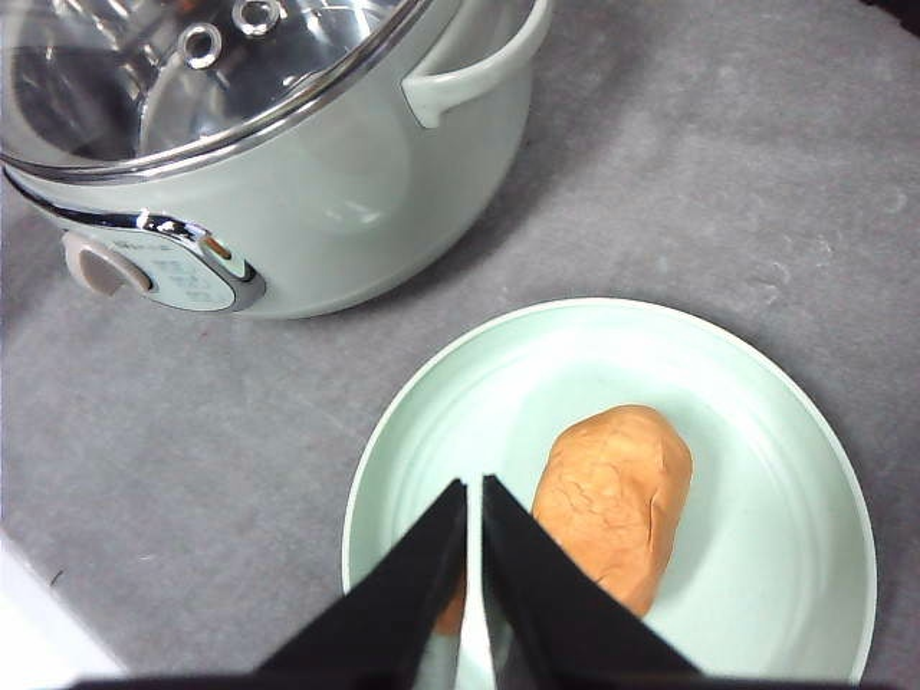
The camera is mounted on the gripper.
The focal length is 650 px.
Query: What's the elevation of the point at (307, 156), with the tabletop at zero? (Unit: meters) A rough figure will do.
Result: roughly 0.12 m
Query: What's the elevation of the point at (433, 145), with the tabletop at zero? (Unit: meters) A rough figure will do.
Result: roughly 0.09 m
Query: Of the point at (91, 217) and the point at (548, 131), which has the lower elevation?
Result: the point at (548, 131)
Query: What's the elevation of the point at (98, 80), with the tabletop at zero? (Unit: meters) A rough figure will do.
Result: roughly 0.08 m
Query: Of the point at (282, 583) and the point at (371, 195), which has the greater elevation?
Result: the point at (371, 195)
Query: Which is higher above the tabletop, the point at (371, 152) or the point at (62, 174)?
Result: the point at (62, 174)
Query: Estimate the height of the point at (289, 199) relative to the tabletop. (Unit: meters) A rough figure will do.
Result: roughly 0.11 m
